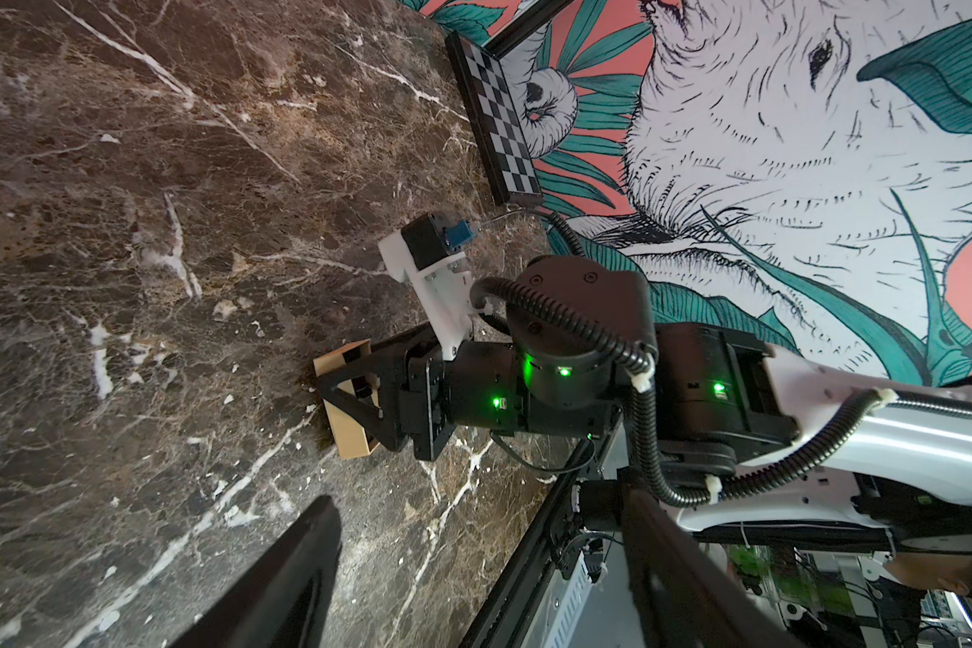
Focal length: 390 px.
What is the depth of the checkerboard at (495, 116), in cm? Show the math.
True size ≈ 28.1 cm
Edge pixels: (472, 42), (523, 206)
Size in the image = √((523 - 472)² + (206 - 42)²) = 172 px
Distance from the camera = focal length × true size / size in the image = 390 × 28.1 / 172 = 63.7 cm
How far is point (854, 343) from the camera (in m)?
0.616
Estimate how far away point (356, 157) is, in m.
0.418
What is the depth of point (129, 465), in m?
0.215
